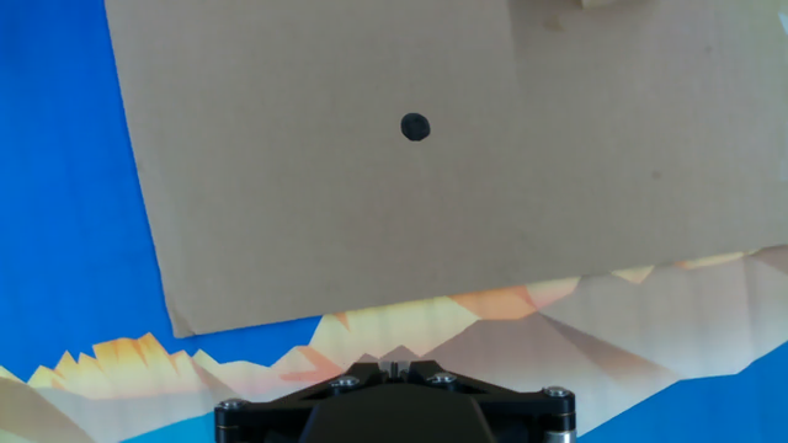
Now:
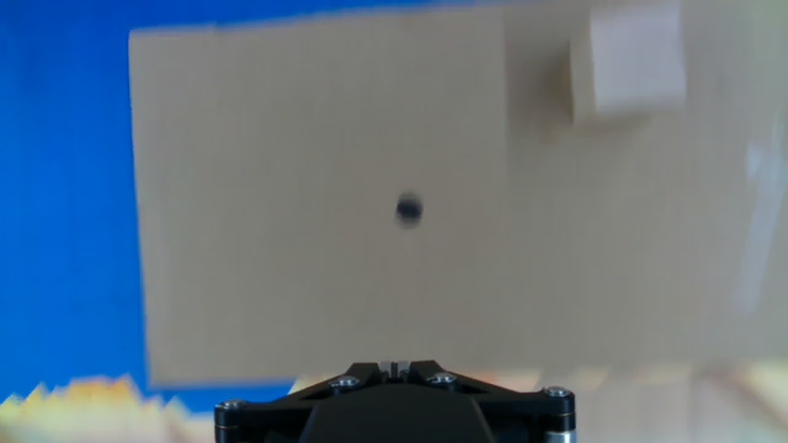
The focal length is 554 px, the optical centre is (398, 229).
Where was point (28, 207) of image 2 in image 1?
[95, 148]
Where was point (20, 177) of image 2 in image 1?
[79, 121]
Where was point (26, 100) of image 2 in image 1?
[63, 44]
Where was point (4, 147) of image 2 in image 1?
[56, 95]
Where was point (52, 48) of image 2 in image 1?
out of view
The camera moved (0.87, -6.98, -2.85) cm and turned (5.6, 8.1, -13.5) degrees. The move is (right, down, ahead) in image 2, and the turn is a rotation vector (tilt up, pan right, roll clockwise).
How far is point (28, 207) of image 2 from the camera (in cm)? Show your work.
Same point in image 1: (95, 148)
Lens distortion: small
Corrected for the turn = (95, 148) rotated by (-5.6, -8.1, 13.5) degrees = (15, 115)
Shift in y = 115 - 207 = -92 px
Pixels from centre = 115 - 229 = -114 px
Depth = (focal length × move down - pixels from centre × move ahead) / shift = (554 × (-6.98) - (-114) × (-2.85)) / (-92) = (-3866.92 - 324.9) / (-92) = -4191.82 / (-92) = 45.6 cm
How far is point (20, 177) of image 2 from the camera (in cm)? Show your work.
Same point in image 1: (79, 121)
Lens distortion: small
Corrected for the turn = (79, 121) rotated by (-5.6, -8.1, 13.5) degrees = (6, 83)
Shift in y = 83 - 177 = -94 px
Pixels from centre = 83 - 229 = -146 px
Depth = (focal length × move down - pixels from centre × move ahead) / shift = (554 × (-6.98) - (-146) × (-2.85)) / (-94) = (-3866.92 - 416.1) / (-94) = -4283.02 / (-94) = 45.6 cm
